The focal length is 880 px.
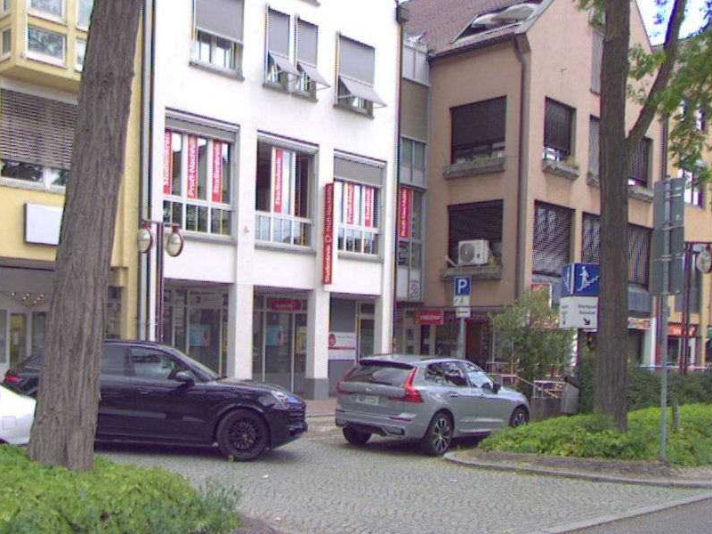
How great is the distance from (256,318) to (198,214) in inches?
237

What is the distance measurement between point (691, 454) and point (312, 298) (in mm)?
14107

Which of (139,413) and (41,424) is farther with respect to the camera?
(139,413)

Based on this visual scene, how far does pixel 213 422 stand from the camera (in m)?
12.9

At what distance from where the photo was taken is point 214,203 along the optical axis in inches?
902

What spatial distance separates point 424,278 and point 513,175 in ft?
14.4

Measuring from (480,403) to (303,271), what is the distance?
32.6 ft

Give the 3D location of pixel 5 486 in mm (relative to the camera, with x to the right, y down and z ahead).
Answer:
(-2296, 1381, 5460)

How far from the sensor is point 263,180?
27.7m

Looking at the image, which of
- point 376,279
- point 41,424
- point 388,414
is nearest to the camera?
point 41,424

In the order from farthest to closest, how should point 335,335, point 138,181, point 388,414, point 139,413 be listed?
point 335,335 > point 138,181 > point 388,414 > point 139,413

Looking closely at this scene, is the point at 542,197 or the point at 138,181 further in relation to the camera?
the point at 542,197

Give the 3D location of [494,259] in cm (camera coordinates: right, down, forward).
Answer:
(441, -18, 3040)

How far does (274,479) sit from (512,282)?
65.1ft

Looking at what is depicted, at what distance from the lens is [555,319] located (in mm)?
26854

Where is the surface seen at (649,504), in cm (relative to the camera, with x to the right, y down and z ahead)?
(314, 250, 1008)

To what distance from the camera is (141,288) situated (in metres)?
20.6

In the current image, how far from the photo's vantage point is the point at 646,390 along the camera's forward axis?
67.8 feet

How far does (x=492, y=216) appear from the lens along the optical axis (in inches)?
1358

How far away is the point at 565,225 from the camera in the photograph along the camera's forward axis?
3242 centimetres

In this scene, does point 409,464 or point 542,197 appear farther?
point 542,197

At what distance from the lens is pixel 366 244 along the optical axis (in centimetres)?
2889

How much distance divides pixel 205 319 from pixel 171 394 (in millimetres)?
13530
